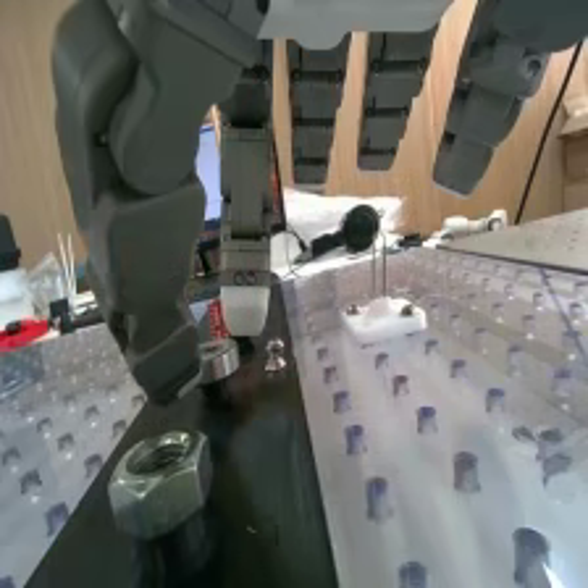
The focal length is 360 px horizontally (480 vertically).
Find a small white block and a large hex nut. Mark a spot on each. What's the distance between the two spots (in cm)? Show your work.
Small white block: pixel (384, 318), depth ≈ 19.1 cm
Large hex nut: pixel (161, 486), depth ≈ 6.8 cm
Difference across the image ≈ 7.4 cm
Depth difference = 19.1 - 6.8 = 12.3 cm
Straight-line distance = √(difference across the image² + depth difference²) = √(7.4² + 12.3²) = 14.4 cm
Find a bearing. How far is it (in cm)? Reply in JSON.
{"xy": [221, 360], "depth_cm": 13.7}
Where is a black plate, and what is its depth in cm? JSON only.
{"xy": [258, 505], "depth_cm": 8.6}
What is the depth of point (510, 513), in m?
0.079
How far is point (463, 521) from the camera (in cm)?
8.0
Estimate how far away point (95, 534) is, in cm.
8.8
